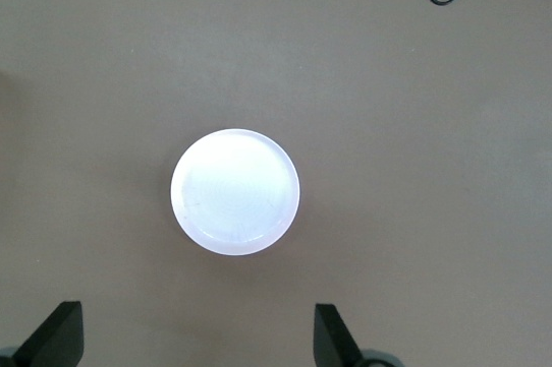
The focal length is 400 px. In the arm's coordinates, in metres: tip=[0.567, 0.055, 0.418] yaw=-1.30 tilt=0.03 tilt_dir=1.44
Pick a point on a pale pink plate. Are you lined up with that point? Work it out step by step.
Pale pink plate: pixel (235, 192)
Spot straight below the gripper: (225, 181)
Error right in the image ≈ 0.015 m
Error up in the image ≈ -0.018 m
Image right, in the arm's axes = (cos(yaw), sin(yaw)) = (cos(-1.30), sin(-1.30)) = (0.267, -0.964)
Image up, in the arm's axes = (-sin(yaw), cos(yaw)) = (0.964, 0.267)
Move = error right × image right + error up × image up = 0.015 × (0.267, -0.964) + (-0.018) × (0.964, 0.267) = (-0.013, -0.019) m
New position = tip + move = (0.567, 0.055) + (-0.013, -0.019) = (0.554, 0.036) m
Distance to move = √((-0.013)² + (-0.019)²) = 0.023 m
Lined up (within 0.02 m)? 0.023 ≥ 0.02, so no
